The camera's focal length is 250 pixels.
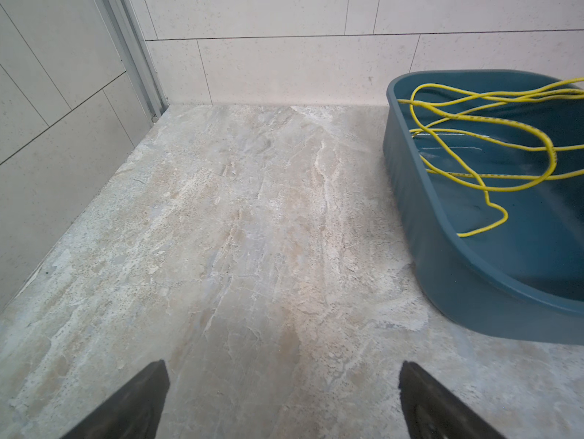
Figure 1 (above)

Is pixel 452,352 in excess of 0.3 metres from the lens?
nope
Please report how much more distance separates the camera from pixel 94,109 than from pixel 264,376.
The difference in camera distance, pixel 94,109 minus pixel 264,376, is 0.177 metres.
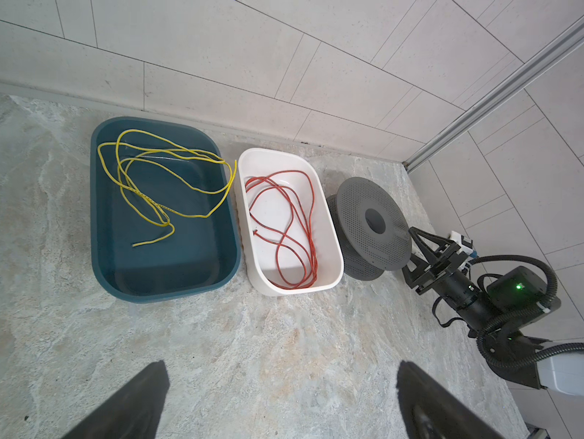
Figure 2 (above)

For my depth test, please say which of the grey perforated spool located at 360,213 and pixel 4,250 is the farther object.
Between the grey perforated spool located at 360,213 and pixel 4,250, the more distant from the lens is the grey perforated spool located at 360,213.
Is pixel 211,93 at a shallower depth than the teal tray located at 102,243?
nope
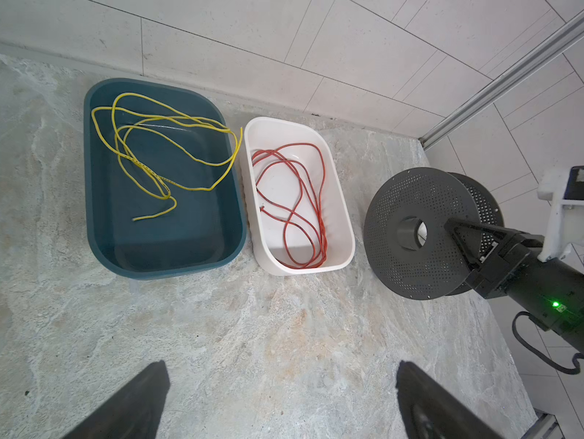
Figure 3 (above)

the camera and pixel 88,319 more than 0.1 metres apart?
yep
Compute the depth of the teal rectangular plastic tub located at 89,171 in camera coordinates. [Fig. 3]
The camera sees the teal rectangular plastic tub located at 89,171 at a depth of 0.249 metres.
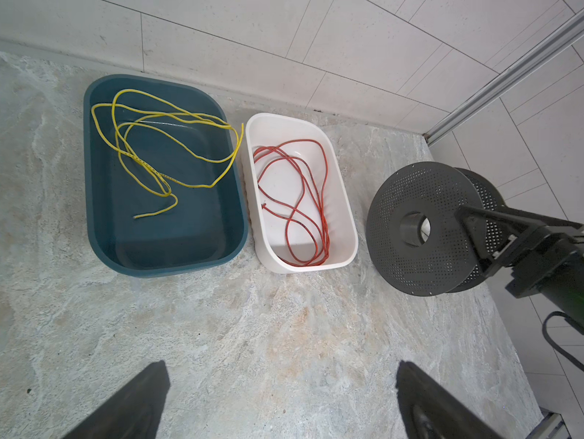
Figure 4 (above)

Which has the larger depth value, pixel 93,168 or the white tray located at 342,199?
As for pixel 93,168 and the white tray located at 342,199, the farther away is the white tray located at 342,199.
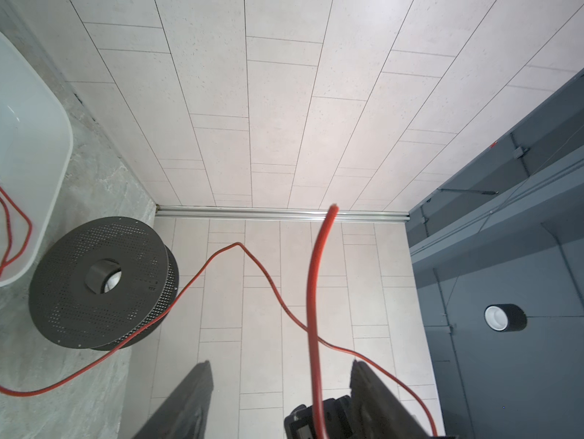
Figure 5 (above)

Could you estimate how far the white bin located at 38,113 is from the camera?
The z-distance from the camera to the white bin located at 38,113 is 0.342 metres.
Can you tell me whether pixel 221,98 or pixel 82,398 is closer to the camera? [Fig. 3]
Of pixel 221,98 and pixel 82,398, the camera is closer to pixel 82,398.
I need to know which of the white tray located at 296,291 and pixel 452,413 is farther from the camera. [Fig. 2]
Given the white tray located at 296,291 and pixel 452,413, the farther one from the lens is the white tray located at 296,291.
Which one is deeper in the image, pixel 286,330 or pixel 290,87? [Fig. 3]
Comparing pixel 290,87 with pixel 286,330, the object at greater depth is pixel 290,87.
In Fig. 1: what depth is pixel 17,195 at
The distance from the camera to pixel 17,195 is 0.239 metres.
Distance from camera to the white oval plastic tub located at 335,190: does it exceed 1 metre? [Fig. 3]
nope
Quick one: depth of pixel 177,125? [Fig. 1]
Seen from the camera, pixel 177,125 lies at a depth of 0.349 metres.
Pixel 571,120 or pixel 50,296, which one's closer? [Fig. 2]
The nearer to the camera, of pixel 50,296 and pixel 571,120, is pixel 50,296.
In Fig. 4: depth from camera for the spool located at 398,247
The distance between the lens and the spool located at 398,247 is 0.429 metres.
